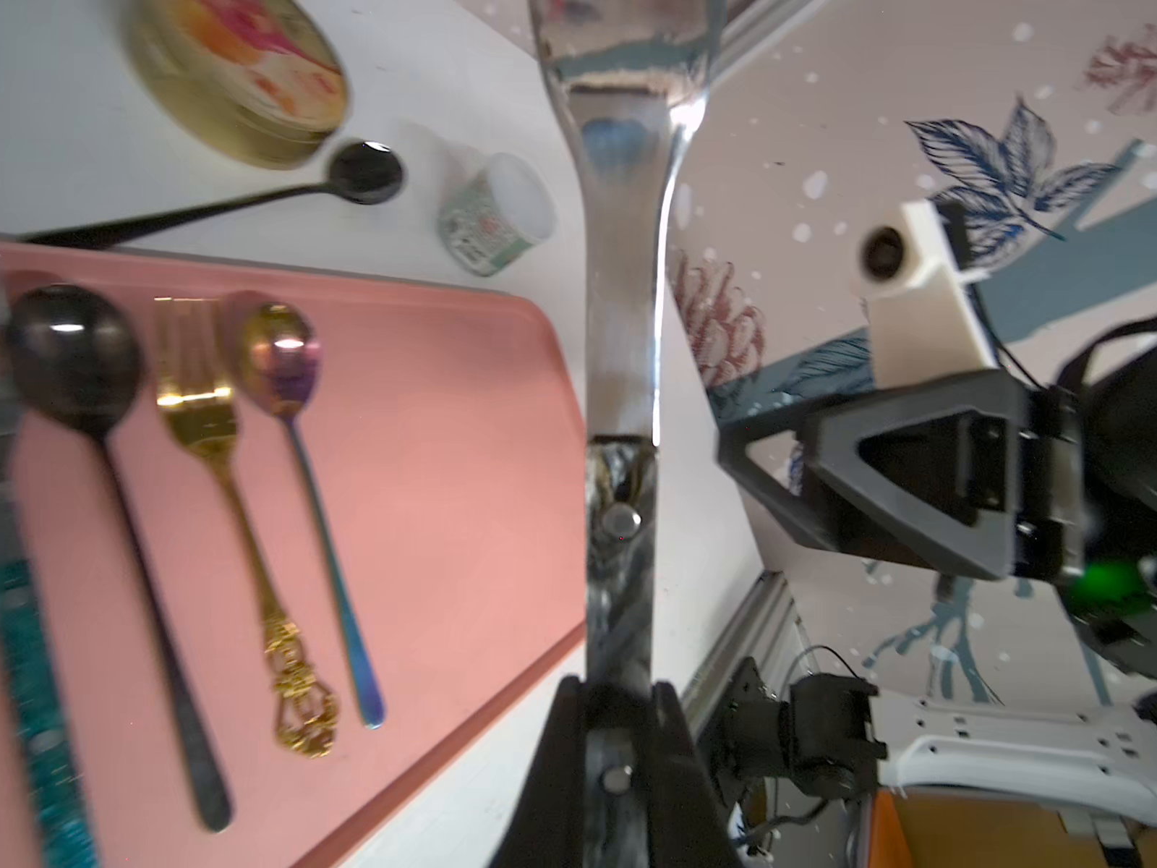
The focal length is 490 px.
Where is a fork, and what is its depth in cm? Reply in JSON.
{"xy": [192, 387], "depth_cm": 22.8}
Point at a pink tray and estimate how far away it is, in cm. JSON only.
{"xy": [438, 420], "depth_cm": 33.8}
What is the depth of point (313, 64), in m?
0.29
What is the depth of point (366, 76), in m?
0.38
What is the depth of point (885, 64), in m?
0.63
